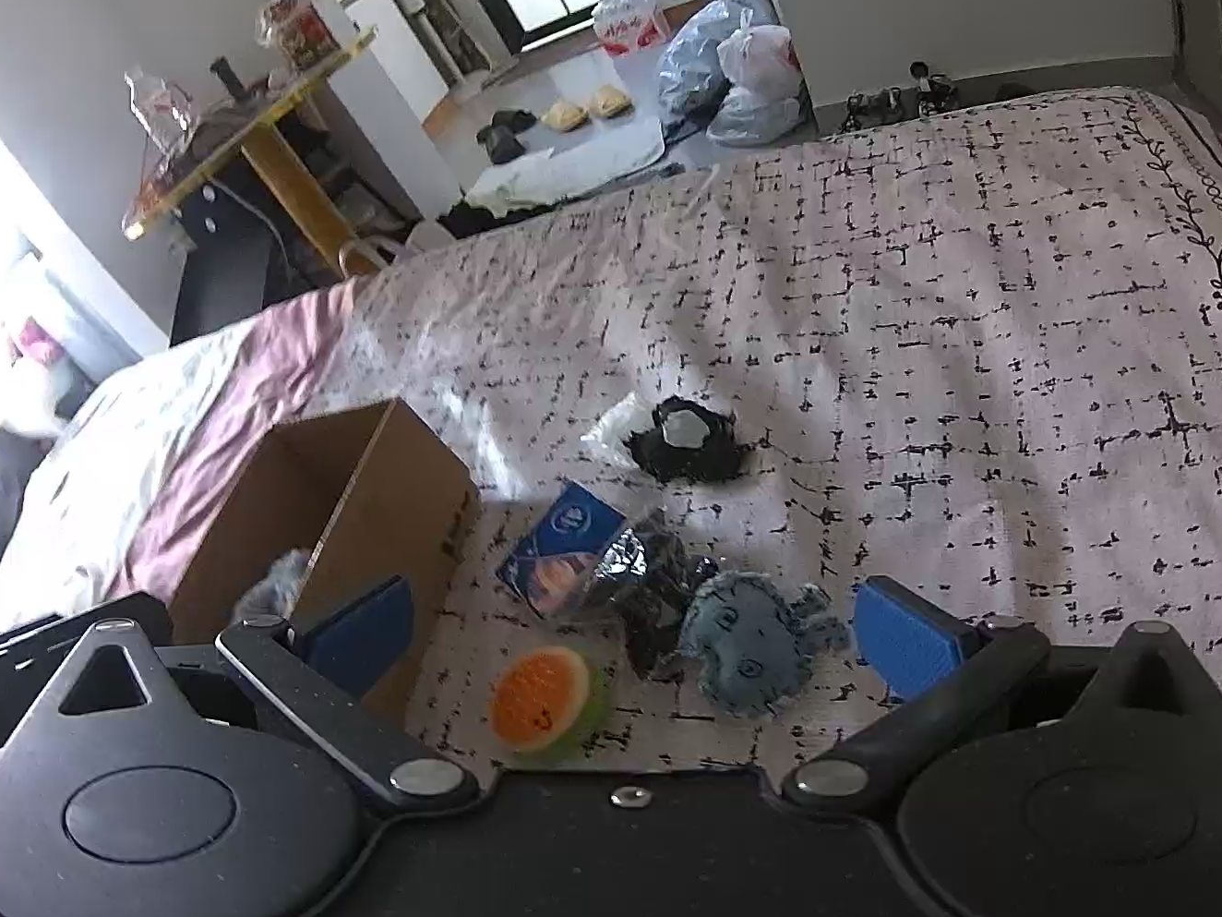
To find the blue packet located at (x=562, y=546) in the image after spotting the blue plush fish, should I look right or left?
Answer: left
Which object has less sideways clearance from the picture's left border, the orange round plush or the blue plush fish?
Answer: the orange round plush
